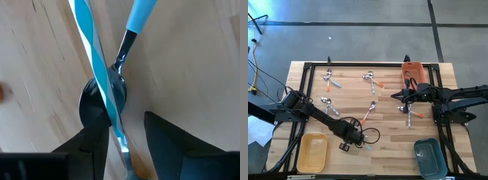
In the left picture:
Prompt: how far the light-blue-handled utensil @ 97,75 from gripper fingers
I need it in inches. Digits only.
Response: 1.7

